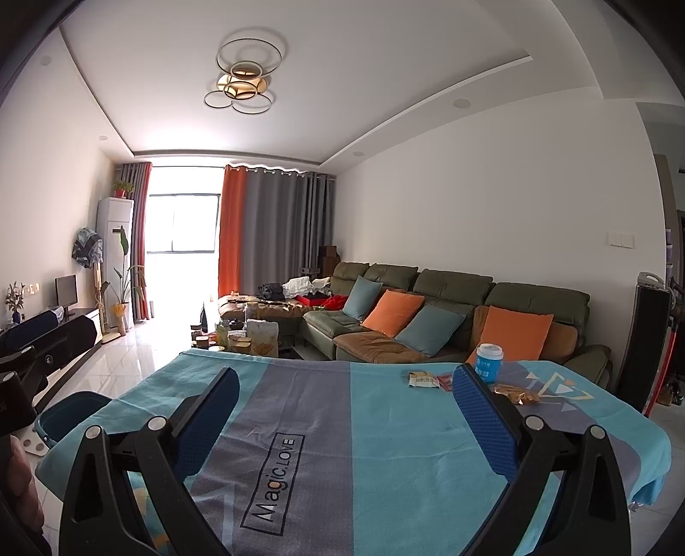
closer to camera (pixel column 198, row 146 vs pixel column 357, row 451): Pixel column 357, row 451
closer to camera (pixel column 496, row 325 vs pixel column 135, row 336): Pixel column 496, row 325
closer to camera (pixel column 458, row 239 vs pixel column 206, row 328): Pixel column 206, row 328
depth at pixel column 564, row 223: 121 cm
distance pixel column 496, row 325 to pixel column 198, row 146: 379 cm
